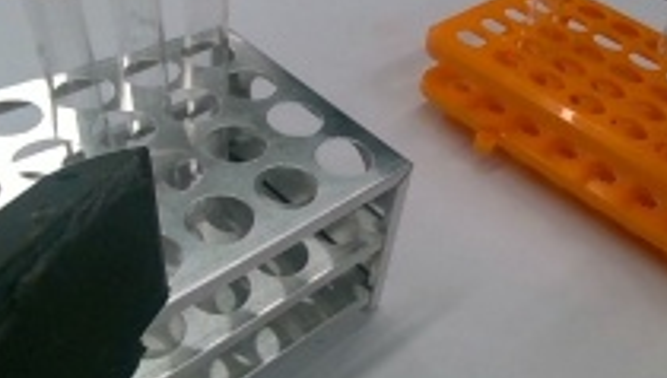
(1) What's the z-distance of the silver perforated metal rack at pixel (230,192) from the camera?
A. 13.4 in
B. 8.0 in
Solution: B. 8.0 in
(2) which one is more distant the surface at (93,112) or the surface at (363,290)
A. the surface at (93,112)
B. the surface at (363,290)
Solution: B. the surface at (363,290)
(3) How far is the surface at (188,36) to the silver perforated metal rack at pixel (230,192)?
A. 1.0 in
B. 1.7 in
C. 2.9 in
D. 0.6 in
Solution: C. 2.9 in
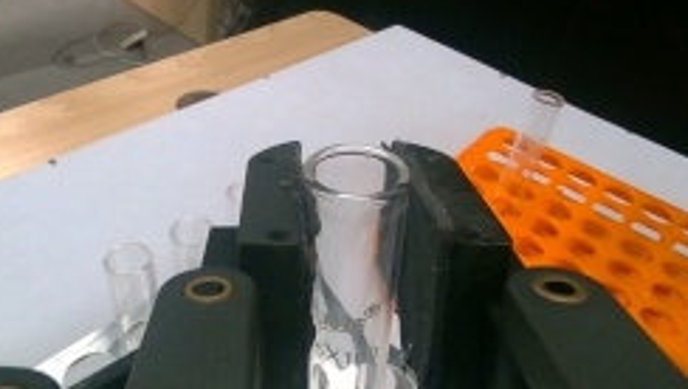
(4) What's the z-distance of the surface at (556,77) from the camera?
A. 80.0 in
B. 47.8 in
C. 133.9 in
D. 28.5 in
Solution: B. 47.8 in
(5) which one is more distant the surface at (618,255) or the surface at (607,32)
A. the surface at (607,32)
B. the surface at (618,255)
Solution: A. the surface at (607,32)
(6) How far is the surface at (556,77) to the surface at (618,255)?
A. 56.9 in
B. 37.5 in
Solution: B. 37.5 in
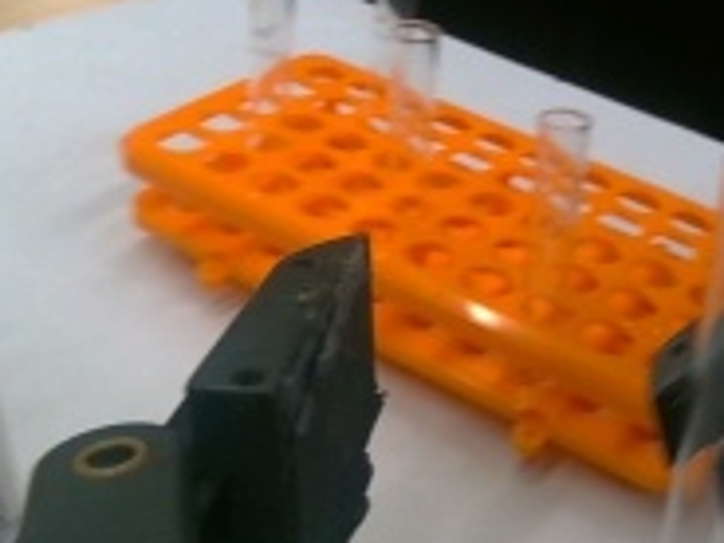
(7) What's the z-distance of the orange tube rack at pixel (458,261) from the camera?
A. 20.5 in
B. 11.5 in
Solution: B. 11.5 in
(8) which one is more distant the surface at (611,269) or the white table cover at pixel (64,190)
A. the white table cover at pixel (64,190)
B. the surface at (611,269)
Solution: A. the white table cover at pixel (64,190)
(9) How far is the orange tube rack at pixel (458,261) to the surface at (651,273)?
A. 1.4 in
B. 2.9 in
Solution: B. 2.9 in
